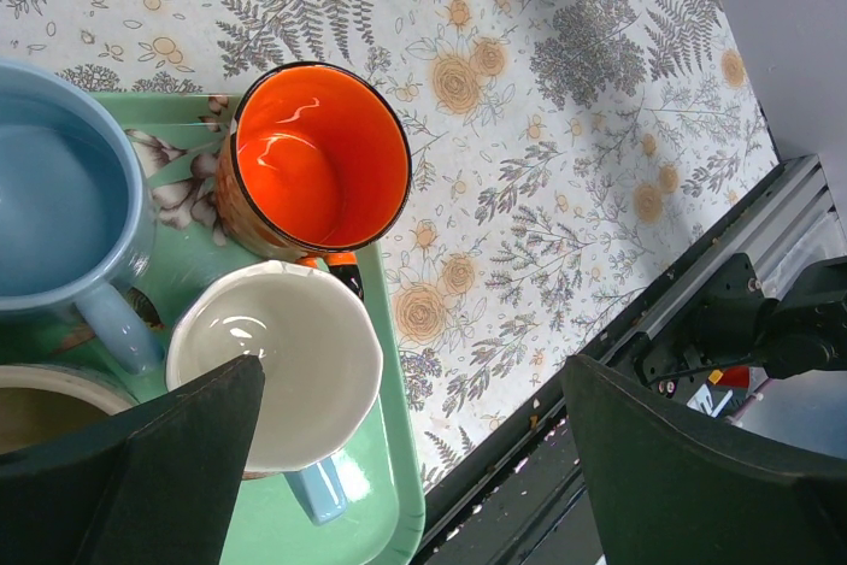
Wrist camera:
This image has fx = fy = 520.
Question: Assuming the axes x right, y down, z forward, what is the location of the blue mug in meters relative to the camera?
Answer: -0.200, -0.048, 0.246

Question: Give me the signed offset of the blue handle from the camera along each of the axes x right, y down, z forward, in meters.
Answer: -0.044, 0.083, 0.218

